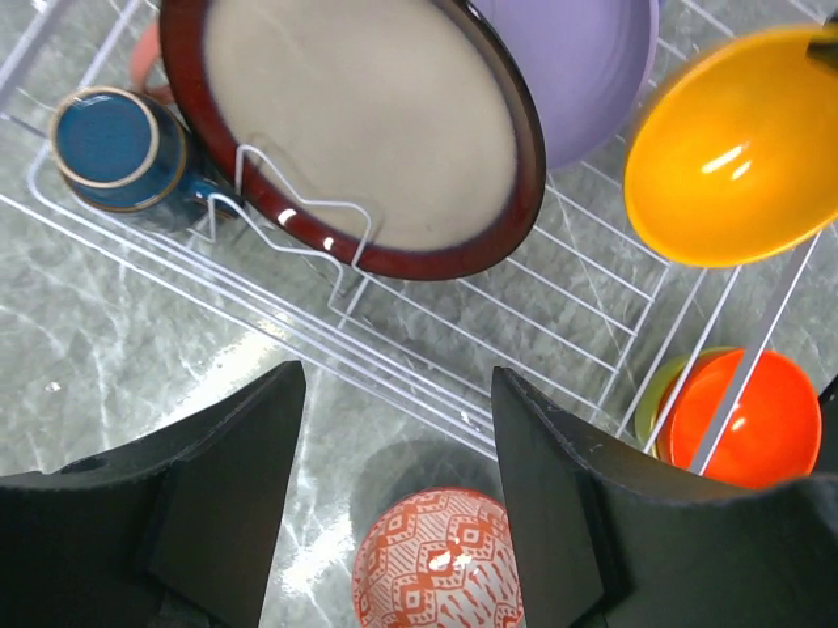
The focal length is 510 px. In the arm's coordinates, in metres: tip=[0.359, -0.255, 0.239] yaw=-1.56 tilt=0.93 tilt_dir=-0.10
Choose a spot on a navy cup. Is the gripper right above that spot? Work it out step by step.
Navy cup: pixel (111, 147)
Spot straight below the gripper: (367, 353)
Error right in the picture ~ -0.129 m
Error up in the picture ~ 0.101 m
Picture right, in the arm's axes = (cos(yaw), sin(yaw)) = (cos(-1.56), sin(-1.56)) = (0.011, -1.000)
Picture up, in the arm's axes = (-sin(yaw), cos(yaw)) = (1.000, 0.011)
Move = error right * picture right + error up * picture up = -0.129 * (0.011, -1.000) + 0.101 * (1.000, 0.011) = (0.100, 0.130) m
Goal = tip + move = (0.359, -0.255) + (0.100, 0.130) = (0.459, -0.125) m
Length of the move = sqrt(0.100**2 + 0.130**2) = 0.164 m
Lined up (within 0.02 m)? 0.164 >= 0.02, so no
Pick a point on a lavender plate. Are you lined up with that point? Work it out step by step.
Lavender plate: pixel (591, 66)
Spot straight below the gripper: (367, 353)
Error right in the picture ~ 0.103 m
Error up in the picture ~ 0.148 m
Picture right, in the arm's axes = (cos(yaw), sin(yaw)) = (cos(-1.56), sin(-1.56)) = (0.011, -1.000)
Picture up, in the arm's axes = (-sin(yaw), cos(yaw)) = (1.000, 0.011)
Move = error right * picture right + error up * picture up = 0.103 * (0.011, -1.000) + 0.148 * (1.000, 0.011) = (0.149, -0.101) m
Goal = tip + move = (0.359, -0.255) + (0.149, -0.101) = (0.508, -0.356) m
Length of the move = sqrt(0.149**2 + (-0.101)**2) = 0.180 m
Lined up (within 0.02 m)? 0.180 >= 0.02, so no
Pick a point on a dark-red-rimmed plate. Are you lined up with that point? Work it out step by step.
Dark-red-rimmed plate: pixel (367, 124)
Spot straight below the gripper: (367, 353)
Error right in the picture ~ -0.007 m
Error up in the picture ~ 0.120 m
Picture right, in the arm's axes = (cos(yaw), sin(yaw)) = (cos(-1.56), sin(-1.56)) = (0.011, -1.000)
Picture up, in the arm's axes = (-sin(yaw), cos(yaw)) = (1.000, 0.011)
Move = error right * picture right + error up * picture up = -0.007 * (0.011, -1.000) + 0.120 * (1.000, 0.011) = (0.120, 0.008) m
Goal = tip + move = (0.359, -0.255) + (0.120, 0.008) = (0.479, -0.247) m
Length of the move = sqrt(0.120**2 + 0.008**2) = 0.120 m
Lined up (within 0.02 m)? 0.120 >= 0.02, so no
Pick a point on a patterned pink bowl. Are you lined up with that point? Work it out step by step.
Patterned pink bowl: pixel (437, 564)
Spot straight below the gripper: (367, 353)
Error right in the picture ~ 0.052 m
Error up in the picture ~ -0.152 m
Picture right, in the arm's axes = (cos(yaw), sin(yaw)) = (cos(-1.56), sin(-1.56)) = (0.011, -1.000)
Picture up, in the arm's axes = (-sin(yaw), cos(yaw)) = (1.000, 0.011)
Move = error right * picture right + error up * picture up = 0.052 * (0.011, -1.000) + (-0.152) * (1.000, 0.011) = (-0.151, -0.054) m
Goal = tip + move = (0.359, -0.255) + (-0.151, -0.054) = (0.208, -0.309) m
Length of the move = sqrt((-0.151)**2 + (-0.054)**2) = 0.160 m
Lined up (within 0.02 m)? 0.160 >= 0.02, so no
